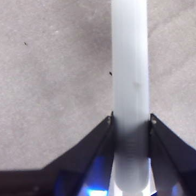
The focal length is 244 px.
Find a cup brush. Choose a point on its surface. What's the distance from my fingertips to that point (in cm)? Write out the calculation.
Where the fingertips would meet: at (133, 131), depth ≈ 12.3 cm
Cup brush: at (129, 50), depth ≈ 11.4 cm
Forward = object depth - fingertip depth = 11.4 - 12.3 = -0.9 cm
Right of the fingertips ≈ -0.2 cm
Down from the fingertips ≈ -4.0 cm
Straight-line distance = √(forward² + right² + down²) = √((-0.9)² + (-0.2)² + (-4.0)²) = 4.1 cm
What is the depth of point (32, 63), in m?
0.330
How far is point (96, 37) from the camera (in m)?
0.336
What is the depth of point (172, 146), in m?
0.094
